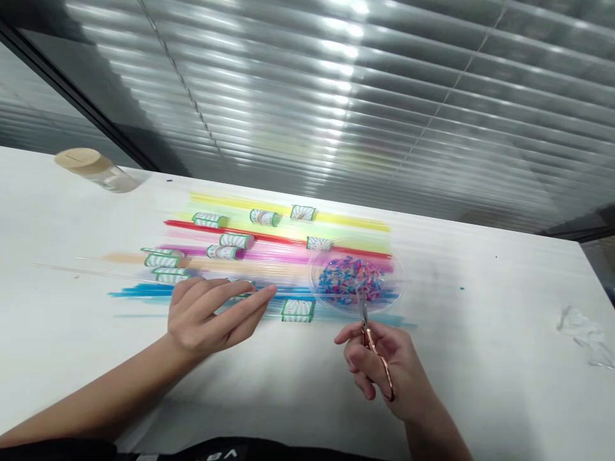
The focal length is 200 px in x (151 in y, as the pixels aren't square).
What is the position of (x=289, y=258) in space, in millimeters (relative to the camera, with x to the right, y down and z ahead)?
(-27, 62, 345)

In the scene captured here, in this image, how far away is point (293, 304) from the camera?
11.69 inches

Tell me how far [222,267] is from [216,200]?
0.548 ft

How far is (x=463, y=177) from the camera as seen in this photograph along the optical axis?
38.1cm

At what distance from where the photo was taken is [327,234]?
370 millimetres

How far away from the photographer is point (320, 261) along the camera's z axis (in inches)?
13.18

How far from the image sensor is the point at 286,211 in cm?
39.8

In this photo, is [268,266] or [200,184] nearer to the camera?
[268,266]

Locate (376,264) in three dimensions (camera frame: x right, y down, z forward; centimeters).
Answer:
(11.7, 7.6, 32.4)

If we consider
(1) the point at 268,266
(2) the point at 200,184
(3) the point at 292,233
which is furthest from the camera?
(2) the point at 200,184

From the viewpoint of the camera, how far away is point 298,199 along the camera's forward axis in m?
0.42

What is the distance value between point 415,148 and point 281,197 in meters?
0.29

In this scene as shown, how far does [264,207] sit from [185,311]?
0.26 meters

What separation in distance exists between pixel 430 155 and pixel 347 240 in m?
0.27

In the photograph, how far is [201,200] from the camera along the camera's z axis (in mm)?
414

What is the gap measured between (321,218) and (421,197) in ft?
0.98

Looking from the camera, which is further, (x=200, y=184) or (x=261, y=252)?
(x=200, y=184)

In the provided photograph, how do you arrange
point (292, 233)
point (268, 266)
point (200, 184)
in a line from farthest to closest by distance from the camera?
point (200, 184), point (292, 233), point (268, 266)

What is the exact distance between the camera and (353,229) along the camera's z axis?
1.220 feet

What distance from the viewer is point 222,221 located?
0.37m

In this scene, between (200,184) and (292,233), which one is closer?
(292,233)

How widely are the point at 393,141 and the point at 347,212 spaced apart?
0.635 ft

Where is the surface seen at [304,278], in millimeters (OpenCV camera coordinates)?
(-3, 98, 319)
